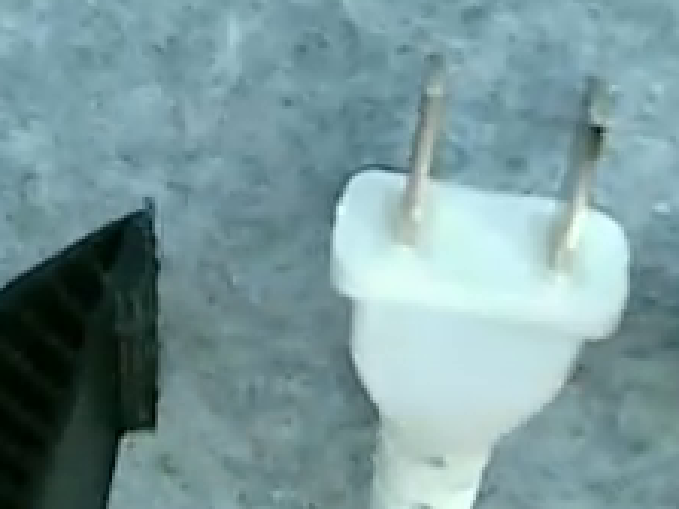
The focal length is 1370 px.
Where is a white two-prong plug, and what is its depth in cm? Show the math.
Pixel: (480, 289)
Edge pixels: (354, 320), (630, 281)
Apparent span = sqrt((630 - 354)^2 + (320 - 281)^2) = 279 px
Real span ≈ 2.3 cm
Depth = focal length * real span / apparent span = 1370 * 2.3 / 279 = 11.3 cm
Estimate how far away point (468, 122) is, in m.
0.113
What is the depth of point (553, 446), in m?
0.130
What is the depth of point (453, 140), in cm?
11.4
